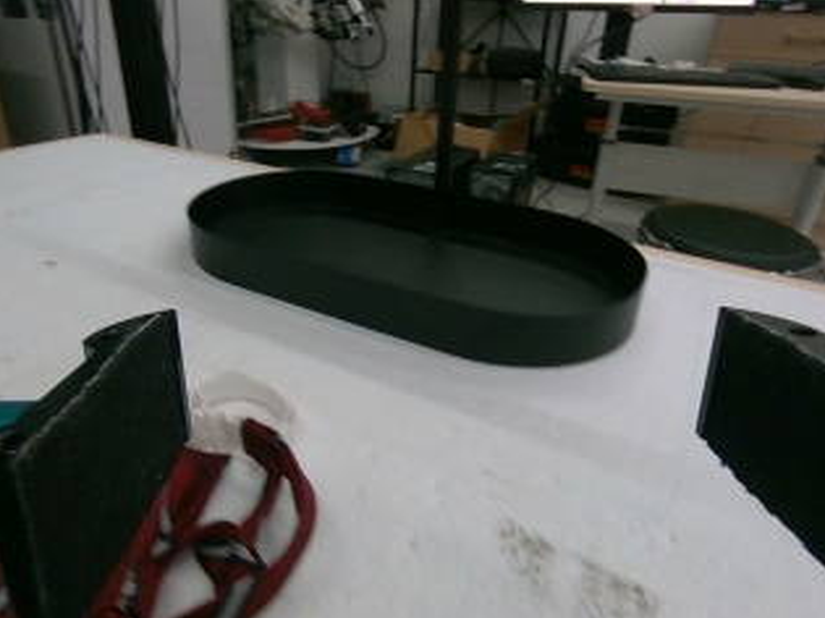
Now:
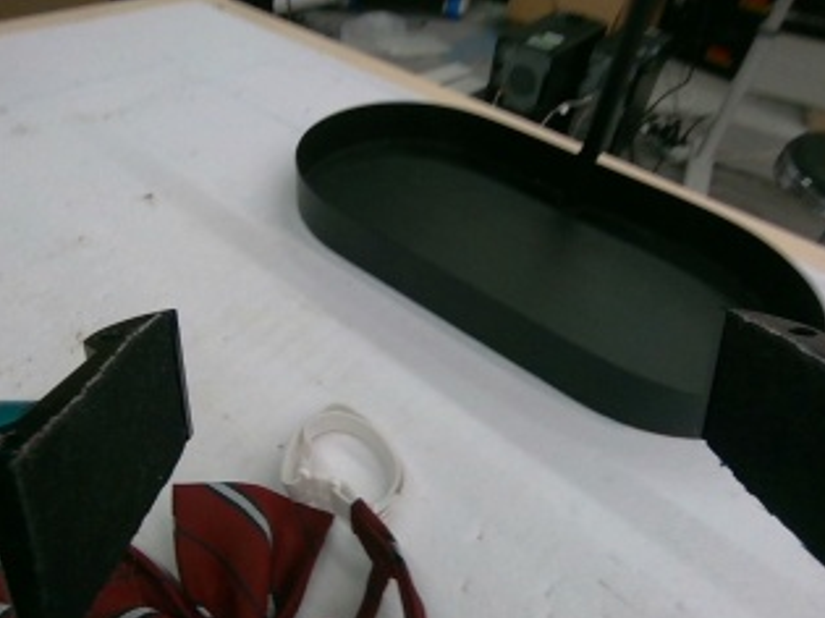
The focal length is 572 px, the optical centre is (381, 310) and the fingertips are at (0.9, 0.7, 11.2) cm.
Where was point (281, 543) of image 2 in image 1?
[178, 475]
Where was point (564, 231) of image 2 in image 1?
[435, 249]
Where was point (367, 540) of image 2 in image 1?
[259, 449]
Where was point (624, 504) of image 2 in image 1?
[502, 417]
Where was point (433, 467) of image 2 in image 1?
[325, 413]
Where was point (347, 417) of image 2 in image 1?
[241, 380]
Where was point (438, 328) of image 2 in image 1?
[326, 322]
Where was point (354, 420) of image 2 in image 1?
[248, 382]
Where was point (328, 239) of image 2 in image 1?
[222, 273]
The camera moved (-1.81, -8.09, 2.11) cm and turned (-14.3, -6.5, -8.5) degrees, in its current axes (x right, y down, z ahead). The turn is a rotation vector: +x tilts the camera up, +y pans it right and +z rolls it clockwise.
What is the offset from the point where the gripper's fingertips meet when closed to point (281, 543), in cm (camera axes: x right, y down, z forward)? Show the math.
In image 1: (178, 475)
Lens distortion: small
Without the rotation = (178, 475) rotated by (14.3, 6.5, 8.5) degrees = (244, 301)
Parallax in y = 301 - 543 = -242 px
Pixels from centre = 301 - 310 = -9 px
Depth = (focal length * move down - pixels from centre * move ahead) / parallax = (572 * (-8.09) - (-9) * 2.11) / (-242) = (-4627.48 - (-18.99)) / (-242) = -4608.49 / (-242) = 19.0 cm
Right of the camera = (x - centre x) * depth / focal length = (281 - 381) * 19.0 / 572 = -3.3 cm
Down from the camera = (y - centre y) * depth / focal length = (543 - 310) * 19.0 / 572 = 7.7 cm
From the fingertips = (right, down, depth) - fingertips = (-3.3, 7.7, 19.0) - (0.9, 0.7, 11.2) = (-4.2, 7.0, 7.8) cm
Between the fingers? no
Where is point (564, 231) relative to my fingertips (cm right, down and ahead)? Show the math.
In image 1: (435, 249)
Lens distortion: small
Without the rotation = (435, 249) rotated by (14.3, 6.5, 8.5) degrees = (527, 110)
Parallax in y = 110 - 231 = -121 px
Pixels from centre = 110 - 310 = -200 px
Depth = (focal length * move down - pixels from centre * move ahead) / parallax = (572 * (-8.09) - (-200) * 2.11) / (-121) = (-4627.48 - (-422)) / (-121) = -4205.48 / (-121) = 34.8 cm
Right of the camera = (x - centre x) * depth / focal length = (564 - 381) * 34.8 / 572 = 11.1 cm
Down from the camera = (y - centre y) * depth / focal length = (231 - 310) * 34.8 / 572 = -4.8 cm
From the fingertips = (right, down, depth) - fingertips = (11.1, -4.8, 34.8) - (0.9, 0.7, 11.2) = (10.2, -5.5, 23.6) cm
Between the fingers? no
